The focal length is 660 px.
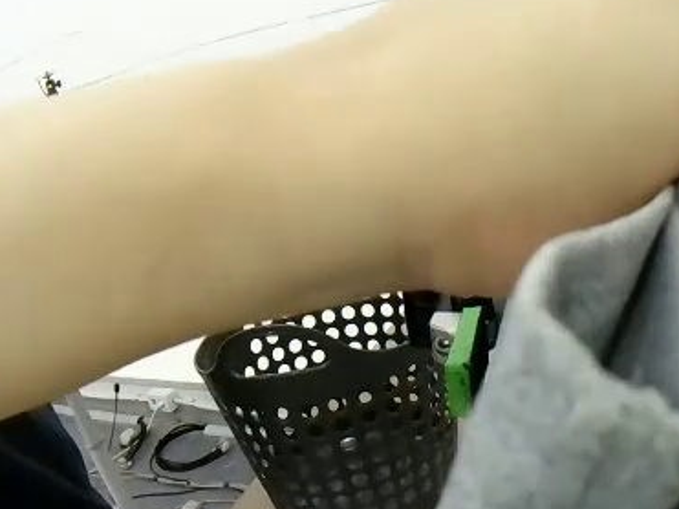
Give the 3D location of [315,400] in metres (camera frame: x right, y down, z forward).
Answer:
(-0.019, 0.110, 0.493)

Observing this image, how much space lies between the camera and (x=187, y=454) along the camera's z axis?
7.226 ft

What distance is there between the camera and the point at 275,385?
1.602ft

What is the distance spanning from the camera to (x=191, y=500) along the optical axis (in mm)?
1921

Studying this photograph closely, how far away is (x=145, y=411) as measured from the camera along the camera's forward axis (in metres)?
2.45

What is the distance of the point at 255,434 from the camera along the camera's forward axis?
0.53 m

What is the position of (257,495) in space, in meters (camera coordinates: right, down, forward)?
(-0.094, 0.257, 0.680)

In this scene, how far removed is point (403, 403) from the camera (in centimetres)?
52.2

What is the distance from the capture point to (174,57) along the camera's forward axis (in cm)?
199.8

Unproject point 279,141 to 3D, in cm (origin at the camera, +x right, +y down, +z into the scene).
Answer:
(-1.2, -2.3, 13.3)

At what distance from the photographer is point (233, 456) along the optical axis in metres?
2.15

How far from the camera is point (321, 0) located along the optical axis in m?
1.74
